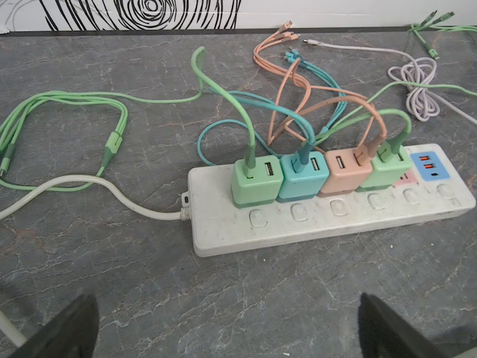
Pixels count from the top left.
**Question:** Counting the teal charger and the short power strip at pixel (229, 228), how many lie further right in the image than the short power strip: none or one?
1: one 2: none
**Answer:** 1

**Question:** After a vertical cut through the gripper's center, which piece, left or right, should I keep to hold on to the teal charger?
1: right 2: left
**Answer:** 1

